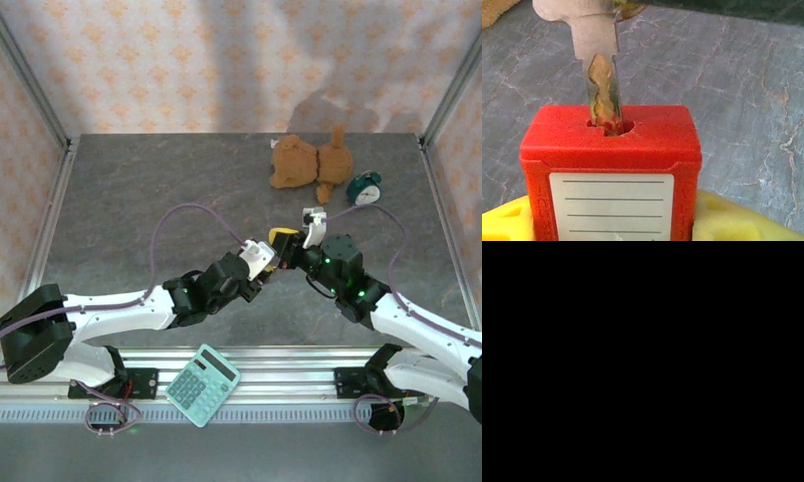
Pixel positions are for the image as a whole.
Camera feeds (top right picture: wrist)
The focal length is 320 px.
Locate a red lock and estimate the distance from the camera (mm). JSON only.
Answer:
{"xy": [611, 198], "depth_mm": 73}

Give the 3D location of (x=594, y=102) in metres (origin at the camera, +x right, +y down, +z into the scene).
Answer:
(-0.011, -0.004, 0.073)

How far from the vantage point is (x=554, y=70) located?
1.050ft

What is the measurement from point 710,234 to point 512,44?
33.7cm

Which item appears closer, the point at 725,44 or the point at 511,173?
the point at 511,173

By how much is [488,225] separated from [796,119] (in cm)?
25.6

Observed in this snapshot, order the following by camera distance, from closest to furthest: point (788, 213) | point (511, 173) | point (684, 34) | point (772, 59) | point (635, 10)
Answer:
point (635, 10), point (788, 213), point (511, 173), point (772, 59), point (684, 34)

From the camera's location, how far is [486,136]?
0.286m

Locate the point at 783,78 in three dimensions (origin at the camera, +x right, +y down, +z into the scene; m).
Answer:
(0.124, -0.038, 0.293)

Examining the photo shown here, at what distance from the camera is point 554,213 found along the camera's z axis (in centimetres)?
7.4

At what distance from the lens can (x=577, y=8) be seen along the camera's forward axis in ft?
0.212

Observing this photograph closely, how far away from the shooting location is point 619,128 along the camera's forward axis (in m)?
0.077

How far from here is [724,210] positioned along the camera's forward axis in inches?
3.19

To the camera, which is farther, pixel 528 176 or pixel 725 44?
pixel 725 44

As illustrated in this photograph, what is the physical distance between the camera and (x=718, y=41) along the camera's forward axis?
0.322m

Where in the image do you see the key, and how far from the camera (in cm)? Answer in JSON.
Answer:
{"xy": [601, 76], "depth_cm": 7.1}

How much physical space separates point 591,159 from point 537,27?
0.330 metres

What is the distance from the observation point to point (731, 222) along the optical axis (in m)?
0.075
